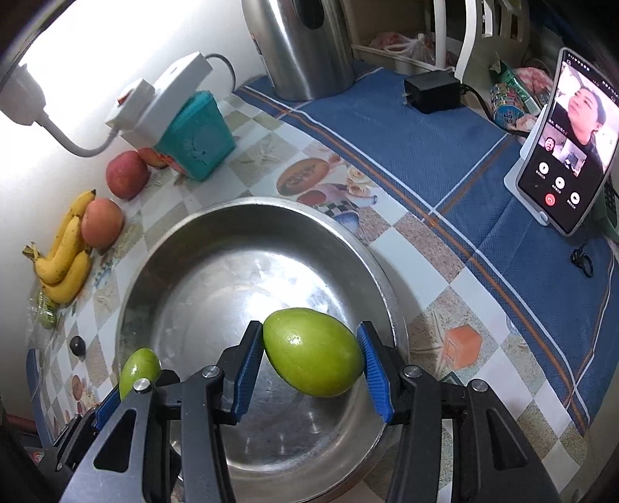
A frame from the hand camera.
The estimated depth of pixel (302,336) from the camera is 9.7 centimetres.
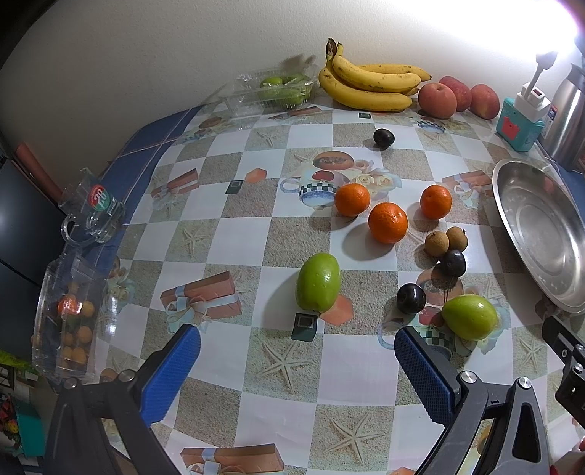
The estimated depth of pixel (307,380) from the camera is 17.0 centimetres.
